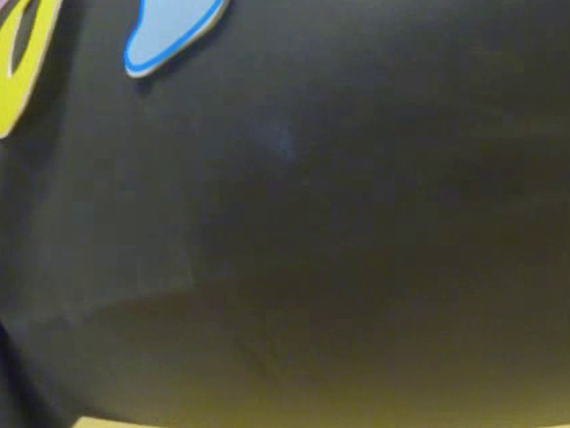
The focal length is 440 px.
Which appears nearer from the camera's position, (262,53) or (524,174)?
(524,174)

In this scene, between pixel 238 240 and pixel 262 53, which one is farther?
pixel 238 240

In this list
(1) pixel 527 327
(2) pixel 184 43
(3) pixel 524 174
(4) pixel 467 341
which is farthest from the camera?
(2) pixel 184 43

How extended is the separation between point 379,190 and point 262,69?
104 mm

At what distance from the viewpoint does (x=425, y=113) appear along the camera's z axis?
0.626 feet

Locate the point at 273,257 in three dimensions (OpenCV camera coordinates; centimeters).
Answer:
(-0.7, 3.0, 27.0)

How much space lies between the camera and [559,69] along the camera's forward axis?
0.151 meters

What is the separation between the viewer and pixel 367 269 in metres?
0.237

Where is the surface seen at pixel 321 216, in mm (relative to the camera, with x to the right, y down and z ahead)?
(20, 2, 240)

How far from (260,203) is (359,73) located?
103 mm

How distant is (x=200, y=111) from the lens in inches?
10.56

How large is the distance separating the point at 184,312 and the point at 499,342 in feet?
0.806

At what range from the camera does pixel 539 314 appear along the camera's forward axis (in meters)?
0.192

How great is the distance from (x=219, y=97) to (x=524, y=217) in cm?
19.1

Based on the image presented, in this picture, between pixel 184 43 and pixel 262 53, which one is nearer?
pixel 262 53

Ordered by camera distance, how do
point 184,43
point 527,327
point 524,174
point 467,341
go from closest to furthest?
point 524,174
point 527,327
point 467,341
point 184,43

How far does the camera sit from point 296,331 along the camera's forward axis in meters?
0.285

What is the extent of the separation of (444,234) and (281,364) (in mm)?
174

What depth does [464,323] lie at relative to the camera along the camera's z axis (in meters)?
0.218

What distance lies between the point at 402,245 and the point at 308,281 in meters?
0.069

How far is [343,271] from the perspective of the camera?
24.6 cm

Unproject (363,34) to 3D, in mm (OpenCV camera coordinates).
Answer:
(27, -100, 195)

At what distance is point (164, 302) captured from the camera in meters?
0.355
